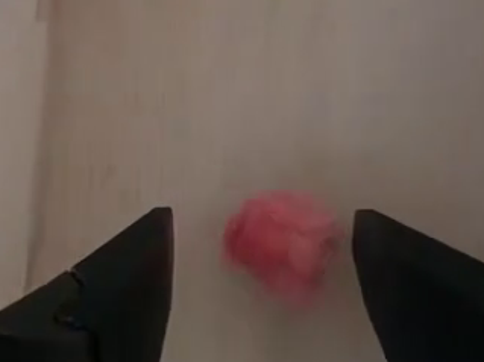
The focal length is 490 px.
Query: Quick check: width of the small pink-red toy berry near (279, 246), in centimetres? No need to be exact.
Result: 3 cm
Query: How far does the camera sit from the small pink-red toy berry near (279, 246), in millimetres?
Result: 122 mm
